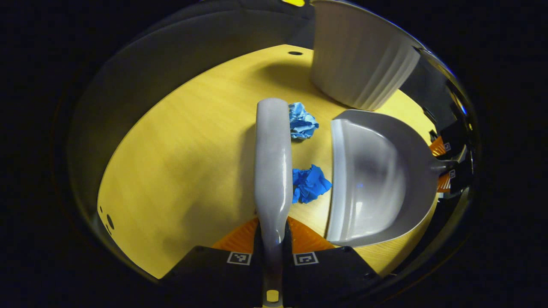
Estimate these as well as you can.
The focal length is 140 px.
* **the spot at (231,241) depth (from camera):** 3 inches
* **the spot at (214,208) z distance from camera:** 6 inches
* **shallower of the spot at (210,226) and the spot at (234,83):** the spot at (210,226)
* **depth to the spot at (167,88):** 8 inches
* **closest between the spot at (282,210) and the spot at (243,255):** the spot at (243,255)
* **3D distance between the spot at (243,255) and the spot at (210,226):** 4 inches
